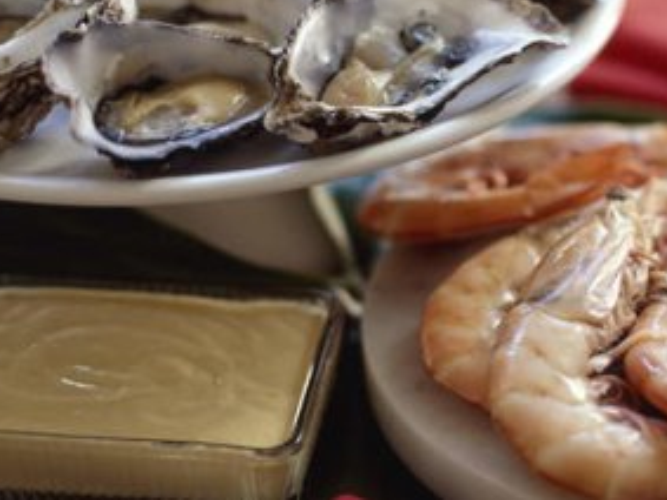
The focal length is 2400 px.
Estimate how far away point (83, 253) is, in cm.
73.7
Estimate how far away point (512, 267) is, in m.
0.680
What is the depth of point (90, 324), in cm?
67.4
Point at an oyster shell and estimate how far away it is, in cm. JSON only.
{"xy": [399, 50], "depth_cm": 67.6}
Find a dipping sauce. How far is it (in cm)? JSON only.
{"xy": [121, 364], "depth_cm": 65.8}
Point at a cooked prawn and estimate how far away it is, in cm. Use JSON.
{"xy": [529, 175], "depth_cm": 74.4}
